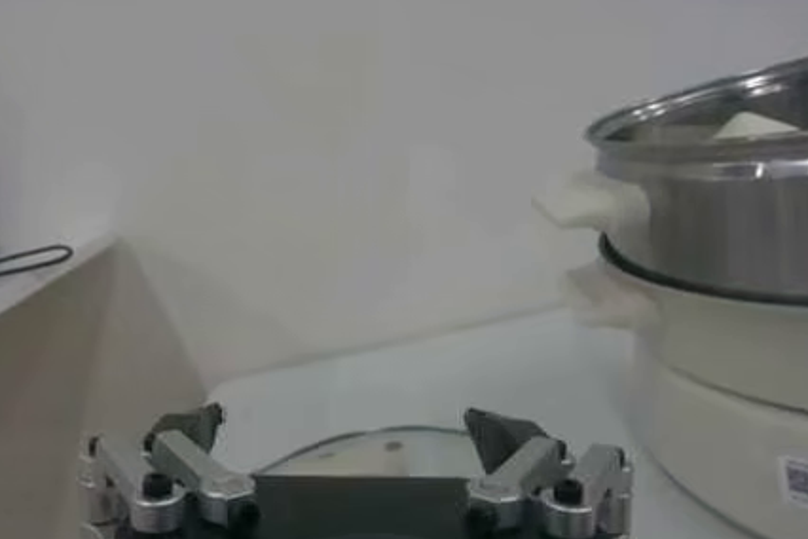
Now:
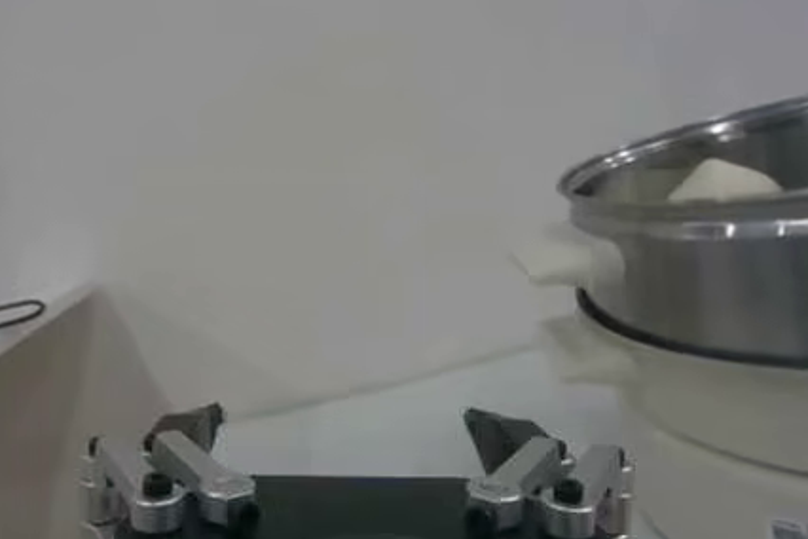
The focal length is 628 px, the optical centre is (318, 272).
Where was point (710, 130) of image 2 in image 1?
[743, 84]
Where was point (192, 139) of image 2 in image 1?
[217, 90]
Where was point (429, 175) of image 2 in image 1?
[453, 131]
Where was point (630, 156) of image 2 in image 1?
[660, 109]
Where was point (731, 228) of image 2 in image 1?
[760, 168]
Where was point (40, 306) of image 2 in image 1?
[68, 251]
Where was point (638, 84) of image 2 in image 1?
[670, 40]
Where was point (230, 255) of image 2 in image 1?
[252, 207]
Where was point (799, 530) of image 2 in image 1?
out of view
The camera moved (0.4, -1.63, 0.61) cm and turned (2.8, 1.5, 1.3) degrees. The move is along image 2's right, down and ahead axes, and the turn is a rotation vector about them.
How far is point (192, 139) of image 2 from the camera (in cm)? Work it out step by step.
Match in image 1: (217, 90)
Lens distortion: small
Corrected for the turn = (217, 90) rotated by (-2.8, -1.5, -1.3) degrees = (198, 125)
Shift in y = 125 - 139 = -14 px
Pixels from centre = 125 - 272 = -147 px
Depth = (focal length · move down - pixels from centre · move ahead) / shift = (628 · (-1.63) - (-147) · 0.61) / (-14) = (-1023.64 - (-89.67)) / (-14) = -933.97 / (-14) = 66.7 cm
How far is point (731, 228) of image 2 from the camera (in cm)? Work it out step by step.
Match in image 1: (760, 168)
Lens distortion: small
Corrected for the turn = (760, 168) rotated by (-2.8, -1.5, -1.3) degrees = (731, 191)
Shift in y = 191 - 228 = -37 px
Pixels from centre = 191 - 272 = -81 px
Depth = (focal length · move down - pixels from centre · move ahead) / shift = (628 · (-1.63) - (-81) · 0.61) / (-37) = (-1023.64 - (-49.41)) / (-37) = -974.23 / (-37) = 26.3 cm
